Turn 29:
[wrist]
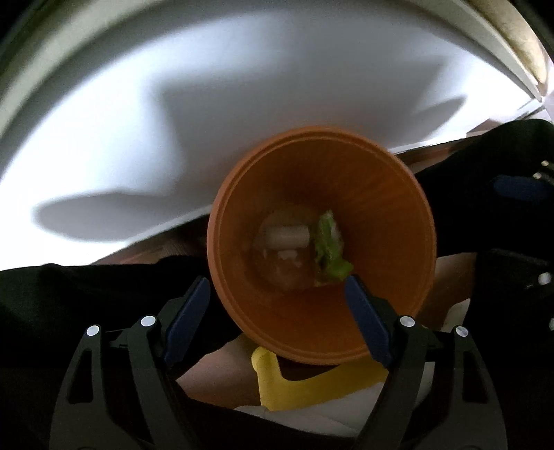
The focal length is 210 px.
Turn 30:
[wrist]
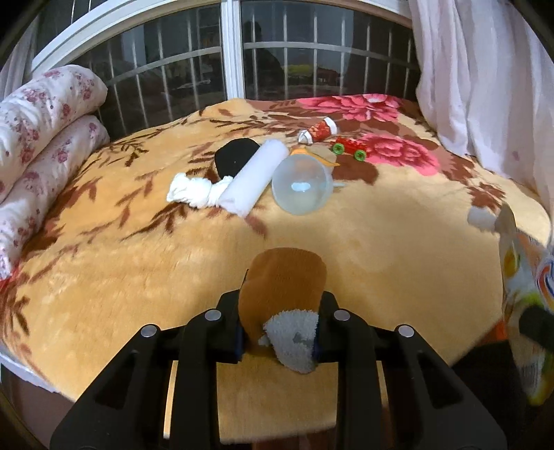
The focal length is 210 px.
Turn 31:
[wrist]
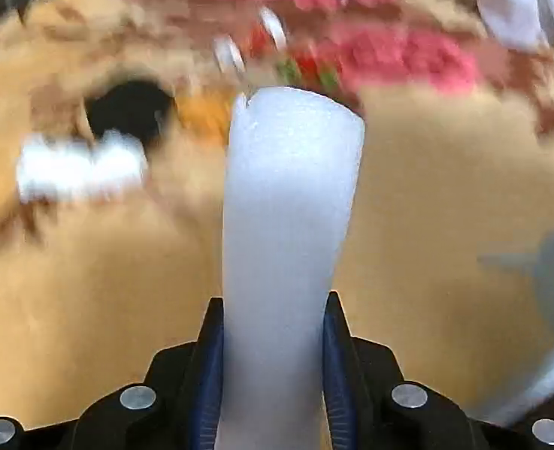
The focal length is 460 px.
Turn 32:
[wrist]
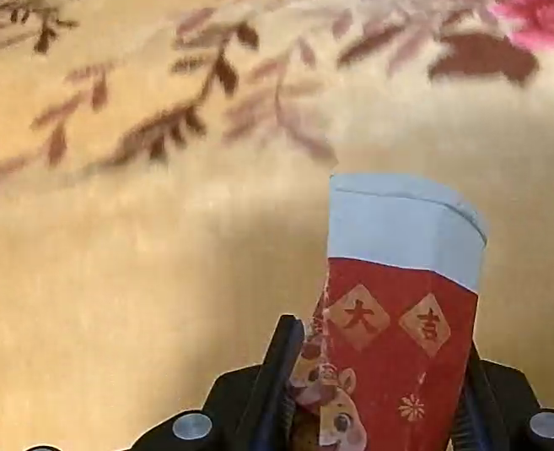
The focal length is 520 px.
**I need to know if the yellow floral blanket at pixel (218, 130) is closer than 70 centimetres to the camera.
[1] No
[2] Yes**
2

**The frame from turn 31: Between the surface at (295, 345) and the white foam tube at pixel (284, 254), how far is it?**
2.4 centimetres

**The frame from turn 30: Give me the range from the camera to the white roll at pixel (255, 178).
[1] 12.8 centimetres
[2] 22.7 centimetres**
2

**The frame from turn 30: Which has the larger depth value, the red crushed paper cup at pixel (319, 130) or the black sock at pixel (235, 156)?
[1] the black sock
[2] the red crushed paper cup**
2

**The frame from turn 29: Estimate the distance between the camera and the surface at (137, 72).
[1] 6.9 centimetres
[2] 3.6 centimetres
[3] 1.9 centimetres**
1

